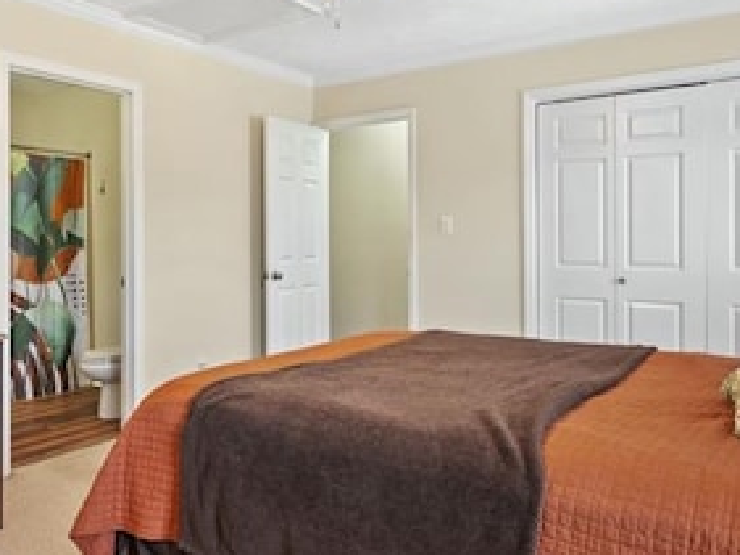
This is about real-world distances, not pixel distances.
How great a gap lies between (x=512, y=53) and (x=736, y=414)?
3358 millimetres

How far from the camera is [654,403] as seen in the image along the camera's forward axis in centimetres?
183

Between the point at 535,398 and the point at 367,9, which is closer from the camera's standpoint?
the point at 535,398

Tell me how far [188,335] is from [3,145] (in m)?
1.66

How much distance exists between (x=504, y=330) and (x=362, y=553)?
3256mm

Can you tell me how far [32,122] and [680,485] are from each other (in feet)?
15.9

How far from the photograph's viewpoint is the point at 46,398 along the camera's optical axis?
15.4ft

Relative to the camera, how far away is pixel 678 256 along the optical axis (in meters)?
4.14

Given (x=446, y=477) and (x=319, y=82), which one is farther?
(x=319, y=82)

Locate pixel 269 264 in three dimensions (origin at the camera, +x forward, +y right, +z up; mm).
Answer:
(4662, -716, 104)

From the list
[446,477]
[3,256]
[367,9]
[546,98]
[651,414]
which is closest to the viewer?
[446,477]

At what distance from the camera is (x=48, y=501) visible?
116 inches

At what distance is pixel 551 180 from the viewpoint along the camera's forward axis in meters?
4.44

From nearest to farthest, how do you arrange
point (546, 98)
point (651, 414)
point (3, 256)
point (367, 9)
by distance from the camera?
point (651, 414)
point (3, 256)
point (367, 9)
point (546, 98)

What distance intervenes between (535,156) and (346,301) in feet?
7.61

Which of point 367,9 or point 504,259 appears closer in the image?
point 367,9

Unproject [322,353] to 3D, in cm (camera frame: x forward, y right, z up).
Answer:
(243, -19, -26)

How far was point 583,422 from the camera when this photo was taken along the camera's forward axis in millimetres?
1632

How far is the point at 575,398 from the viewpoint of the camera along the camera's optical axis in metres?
1.80

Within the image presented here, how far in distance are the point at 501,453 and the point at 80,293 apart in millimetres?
4286

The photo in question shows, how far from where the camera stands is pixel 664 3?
3.82m

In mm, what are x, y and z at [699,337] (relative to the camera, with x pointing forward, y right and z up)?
(4128, 1766, -309)

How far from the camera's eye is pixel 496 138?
15.0 ft
